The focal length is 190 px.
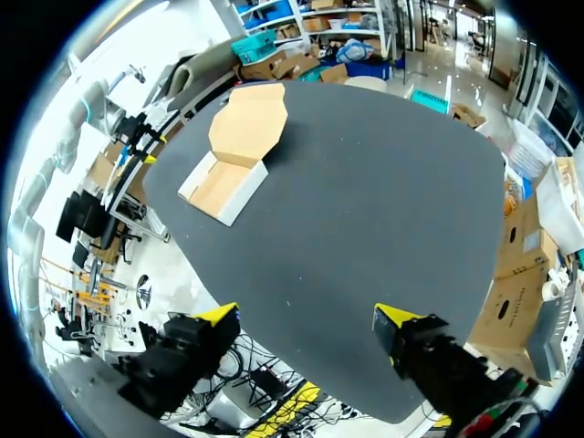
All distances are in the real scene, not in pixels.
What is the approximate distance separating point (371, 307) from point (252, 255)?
8.50 inches

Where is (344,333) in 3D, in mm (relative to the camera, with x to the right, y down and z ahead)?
(58, 144, 245)

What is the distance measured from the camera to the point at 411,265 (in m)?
0.256

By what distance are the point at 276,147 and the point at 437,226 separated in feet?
1.265

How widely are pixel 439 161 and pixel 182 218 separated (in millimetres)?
621

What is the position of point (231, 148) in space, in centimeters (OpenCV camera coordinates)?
(-17.3, -20.2, 39.9)

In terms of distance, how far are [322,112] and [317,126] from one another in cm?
6.7

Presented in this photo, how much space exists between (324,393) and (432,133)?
115.1 cm

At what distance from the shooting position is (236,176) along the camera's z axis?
1.374 feet

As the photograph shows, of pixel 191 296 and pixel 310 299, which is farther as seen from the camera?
pixel 191 296

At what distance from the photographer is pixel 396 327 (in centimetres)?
7.5

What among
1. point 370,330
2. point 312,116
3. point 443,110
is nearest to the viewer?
point 370,330

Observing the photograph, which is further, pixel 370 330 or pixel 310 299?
pixel 310 299

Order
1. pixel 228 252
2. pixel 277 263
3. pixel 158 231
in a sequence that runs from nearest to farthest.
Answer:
pixel 277 263
pixel 228 252
pixel 158 231

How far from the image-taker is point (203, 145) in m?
0.541

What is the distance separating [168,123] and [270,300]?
1553mm

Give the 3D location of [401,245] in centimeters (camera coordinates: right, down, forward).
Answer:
(15.1, 1.8, 27.2)

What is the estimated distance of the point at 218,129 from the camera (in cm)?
41.6

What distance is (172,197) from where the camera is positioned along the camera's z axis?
1.570 feet

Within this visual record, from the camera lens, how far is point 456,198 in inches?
10.65

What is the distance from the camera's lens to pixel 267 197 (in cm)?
36.8

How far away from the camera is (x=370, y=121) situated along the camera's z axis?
0.389 m

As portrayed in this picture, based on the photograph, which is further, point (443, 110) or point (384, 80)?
point (384, 80)
